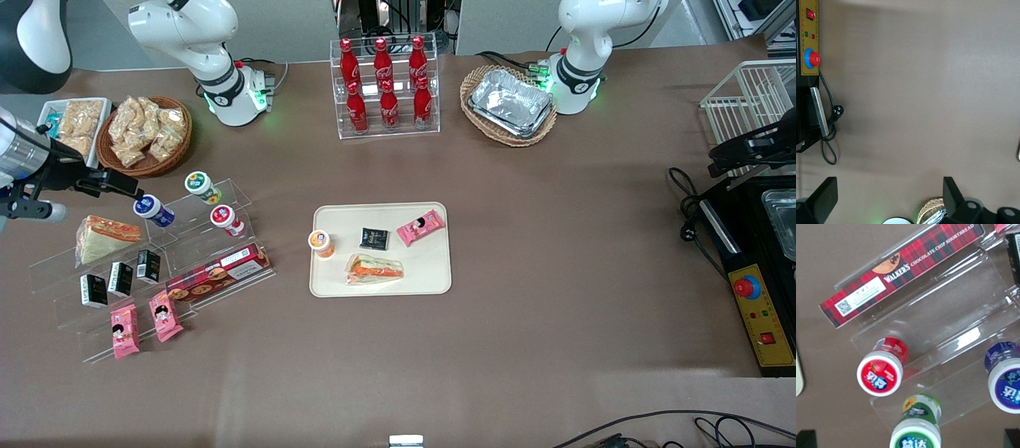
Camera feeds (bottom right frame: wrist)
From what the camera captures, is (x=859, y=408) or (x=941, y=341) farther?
(x=859, y=408)

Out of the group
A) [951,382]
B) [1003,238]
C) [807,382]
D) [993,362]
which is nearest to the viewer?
[993,362]

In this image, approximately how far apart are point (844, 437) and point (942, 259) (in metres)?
0.403

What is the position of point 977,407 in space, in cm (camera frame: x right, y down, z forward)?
(12.6, 13.0, 57.3)

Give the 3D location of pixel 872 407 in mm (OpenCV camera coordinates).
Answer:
(-64, 130, 600)

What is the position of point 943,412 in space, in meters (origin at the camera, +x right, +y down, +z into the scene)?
(0.065, 0.137, 0.579)

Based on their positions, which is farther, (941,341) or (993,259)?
(941,341)

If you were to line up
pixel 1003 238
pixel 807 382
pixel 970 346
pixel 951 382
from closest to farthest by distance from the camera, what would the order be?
pixel 1003 238 < pixel 970 346 < pixel 951 382 < pixel 807 382

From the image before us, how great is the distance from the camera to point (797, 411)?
623 millimetres

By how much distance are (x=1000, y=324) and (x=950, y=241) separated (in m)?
0.184

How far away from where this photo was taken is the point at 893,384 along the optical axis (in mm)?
396

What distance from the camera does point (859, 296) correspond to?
429mm

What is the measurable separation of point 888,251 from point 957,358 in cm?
21.4

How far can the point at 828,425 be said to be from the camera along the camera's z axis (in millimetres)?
623

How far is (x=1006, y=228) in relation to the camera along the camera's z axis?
46.7 centimetres

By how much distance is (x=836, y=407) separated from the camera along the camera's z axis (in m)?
0.610

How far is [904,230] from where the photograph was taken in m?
0.505

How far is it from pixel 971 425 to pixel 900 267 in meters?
0.331

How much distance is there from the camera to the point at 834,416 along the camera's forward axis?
24.25 inches

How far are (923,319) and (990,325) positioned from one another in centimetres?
11.1

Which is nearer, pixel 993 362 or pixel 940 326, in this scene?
pixel 993 362

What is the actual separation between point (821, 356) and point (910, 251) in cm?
28.1

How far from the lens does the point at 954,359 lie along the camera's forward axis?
54.9cm
